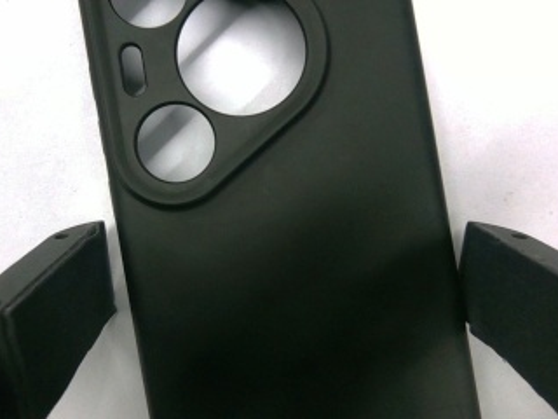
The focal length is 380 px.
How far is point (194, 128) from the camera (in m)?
0.10
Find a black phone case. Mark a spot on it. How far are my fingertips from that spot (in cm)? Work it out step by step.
Where the fingertips would meet: at (287, 231), depth ≈ 11.2 cm
Black phone case: at (286, 252), depth ≈ 9.2 cm
Forward = object depth − fingertip depth = 9.2 − 11.2 = -2.0 cm
Right of the fingertips ≈ -0.2 cm
Down from the fingertips ≈ 0.4 cm
Distance = √(forward² + right² + down²) = √((-2.0)² + (-0.2)² + 0.4²) = 2.0 cm
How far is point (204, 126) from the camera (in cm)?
9.9
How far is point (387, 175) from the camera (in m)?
0.09
